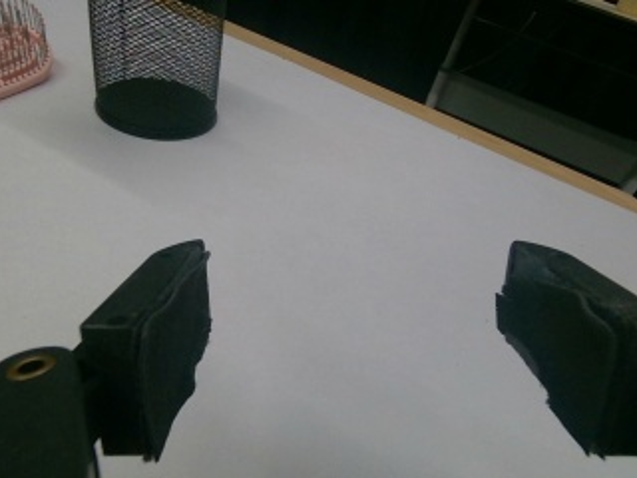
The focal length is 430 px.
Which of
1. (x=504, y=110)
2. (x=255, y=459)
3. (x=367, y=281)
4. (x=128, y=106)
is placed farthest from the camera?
(x=504, y=110)

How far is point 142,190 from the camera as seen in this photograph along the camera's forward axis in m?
0.245

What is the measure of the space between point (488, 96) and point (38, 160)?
1613 millimetres

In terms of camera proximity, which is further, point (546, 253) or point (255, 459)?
point (255, 459)

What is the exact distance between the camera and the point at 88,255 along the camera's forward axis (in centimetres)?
20.1

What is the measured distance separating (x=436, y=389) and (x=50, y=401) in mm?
167

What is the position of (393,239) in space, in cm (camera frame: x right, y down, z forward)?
(4.6, 0.1, 26.5)

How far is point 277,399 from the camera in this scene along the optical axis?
6.68 inches

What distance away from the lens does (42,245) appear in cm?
19.9

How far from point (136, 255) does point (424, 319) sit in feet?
0.479

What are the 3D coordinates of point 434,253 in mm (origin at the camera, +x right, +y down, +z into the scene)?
(71, 9, 265)

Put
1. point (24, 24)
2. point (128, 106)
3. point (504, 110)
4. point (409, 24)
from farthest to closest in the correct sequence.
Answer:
point (409, 24)
point (504, 110)
point (24, 24)
point (128, 106)

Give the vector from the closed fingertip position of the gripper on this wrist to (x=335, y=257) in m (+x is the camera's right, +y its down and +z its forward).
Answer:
(0.001, 0.004, 0.128)

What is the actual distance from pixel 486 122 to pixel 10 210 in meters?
1.671

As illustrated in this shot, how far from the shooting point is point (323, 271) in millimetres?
230

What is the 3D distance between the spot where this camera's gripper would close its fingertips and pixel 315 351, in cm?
9.0

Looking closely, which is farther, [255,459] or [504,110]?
[504,110]

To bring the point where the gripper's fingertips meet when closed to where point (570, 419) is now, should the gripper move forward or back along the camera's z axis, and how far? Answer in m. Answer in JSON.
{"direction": "back", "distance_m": 0.038}

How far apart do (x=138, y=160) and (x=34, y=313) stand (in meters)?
0.120

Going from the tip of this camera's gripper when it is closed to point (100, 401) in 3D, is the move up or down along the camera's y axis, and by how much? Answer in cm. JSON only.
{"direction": "down", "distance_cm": 1.8}

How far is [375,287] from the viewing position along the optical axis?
0.229 metres

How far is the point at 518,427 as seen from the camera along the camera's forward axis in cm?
18.5

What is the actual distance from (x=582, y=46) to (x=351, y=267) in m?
1.695

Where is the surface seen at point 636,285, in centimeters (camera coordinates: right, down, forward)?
(21.4, 3.2, 29.0)

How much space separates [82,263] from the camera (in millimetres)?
197

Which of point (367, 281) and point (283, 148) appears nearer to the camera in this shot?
point (367, 281)

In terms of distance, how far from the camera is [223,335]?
0.186m
